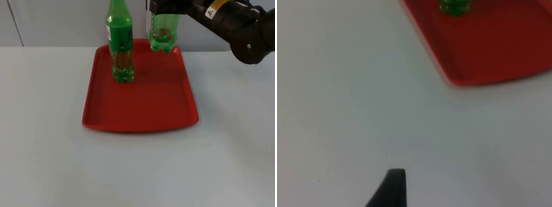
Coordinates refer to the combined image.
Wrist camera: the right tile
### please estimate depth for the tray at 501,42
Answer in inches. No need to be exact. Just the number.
23

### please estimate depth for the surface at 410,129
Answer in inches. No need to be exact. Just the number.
19

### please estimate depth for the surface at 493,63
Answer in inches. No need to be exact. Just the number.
21

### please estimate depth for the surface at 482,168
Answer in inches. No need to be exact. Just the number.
17

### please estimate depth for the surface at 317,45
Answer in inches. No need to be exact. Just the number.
23

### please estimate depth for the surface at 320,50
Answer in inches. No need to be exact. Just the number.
23

